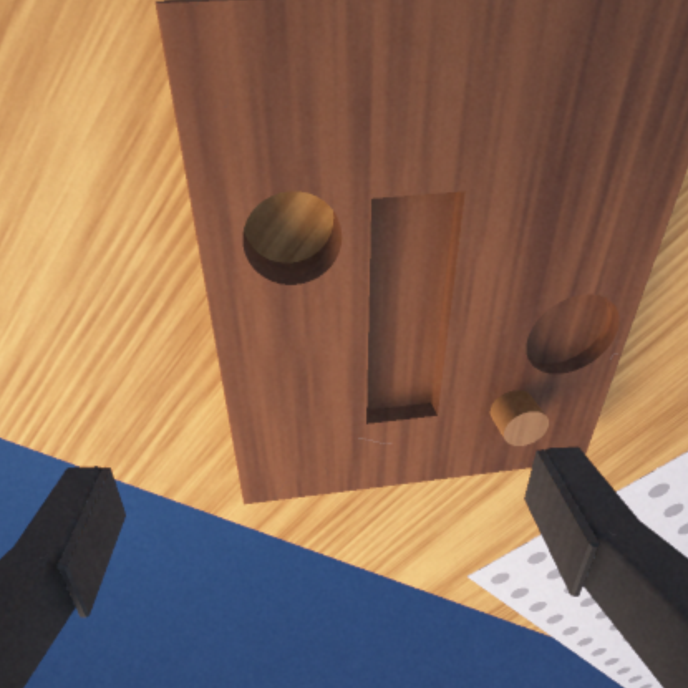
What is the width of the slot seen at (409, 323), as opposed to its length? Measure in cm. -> 2.7
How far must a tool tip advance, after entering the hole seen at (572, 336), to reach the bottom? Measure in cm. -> 0.6
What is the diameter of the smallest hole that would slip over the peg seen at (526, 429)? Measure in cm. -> 1.6
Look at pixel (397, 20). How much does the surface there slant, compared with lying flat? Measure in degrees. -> 0
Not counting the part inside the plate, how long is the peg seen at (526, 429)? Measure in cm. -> 1.2
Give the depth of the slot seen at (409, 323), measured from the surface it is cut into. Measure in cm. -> 0.7
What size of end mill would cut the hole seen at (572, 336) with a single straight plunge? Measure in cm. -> 3.3
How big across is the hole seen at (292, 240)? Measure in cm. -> 2.8
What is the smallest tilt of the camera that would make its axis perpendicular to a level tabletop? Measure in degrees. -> 36
